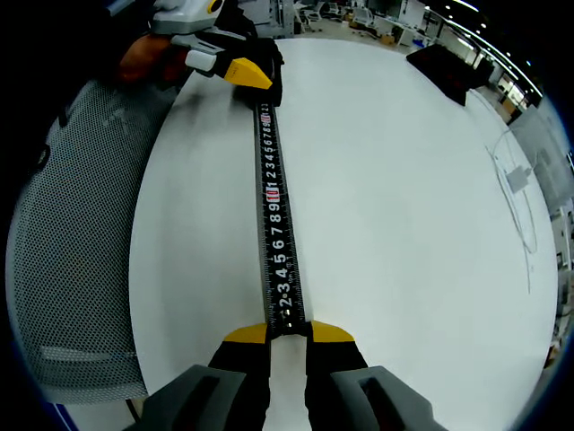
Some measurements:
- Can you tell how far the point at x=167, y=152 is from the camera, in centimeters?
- Looks like 18.6 cm.
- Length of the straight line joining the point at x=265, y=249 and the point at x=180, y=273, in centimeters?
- About 8.2 cm.
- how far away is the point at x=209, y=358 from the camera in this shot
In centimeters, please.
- The depth is 11.7 cm.
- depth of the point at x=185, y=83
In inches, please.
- The point at x=185, y=83 sits about 10.1 in away.
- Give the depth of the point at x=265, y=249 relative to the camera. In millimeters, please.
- 125 mm.
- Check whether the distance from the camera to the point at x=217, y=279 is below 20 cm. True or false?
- true
